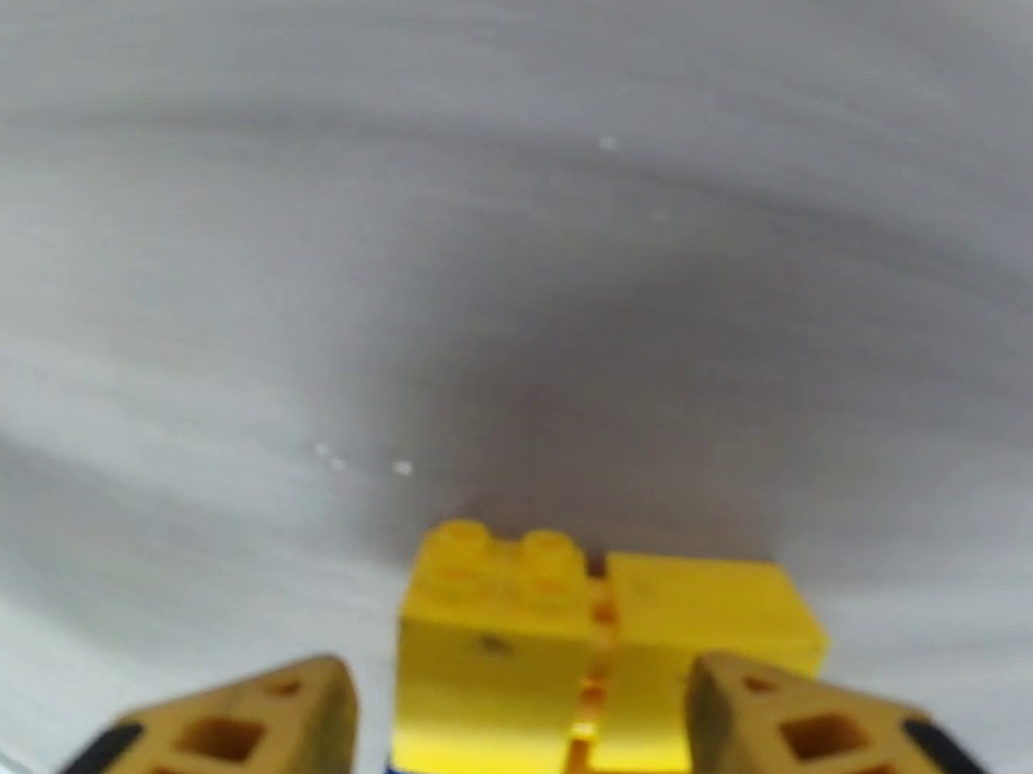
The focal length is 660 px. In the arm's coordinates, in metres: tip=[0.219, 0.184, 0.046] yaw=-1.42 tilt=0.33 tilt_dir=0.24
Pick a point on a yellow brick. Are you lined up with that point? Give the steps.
Yellow brick: at (496, 612)
Where the gripper would land: (545, 669)
Offset right in the picture: about -0.008 m
Offset up in the picture: about 0.008 m
Picture right, in the arm's axes = (cos(yaw), sin(yaw)) = (cos(-1.42), sin(-1.42)) = (0.150, -0.989)
Picture up, in the arm's axes = (-sin(yaw), cos(yaw)) = (0.989, 0.150)
Move = offset right * picture right + offset up * picture up = -0.008 * (0.150, -0.989) + 0.008 * (0.989, 0.150) = (0.007, 0.009) m
Target = tip + move = (0.219, 0.184) + (0.007, 0.009) = (0.226, 0.193) m
Distance to move = sqrt(0.007^2 + 0.009^2) = 0.011 m
Lined up (within 0.02 m)? 0.011 < 0.02, so yes
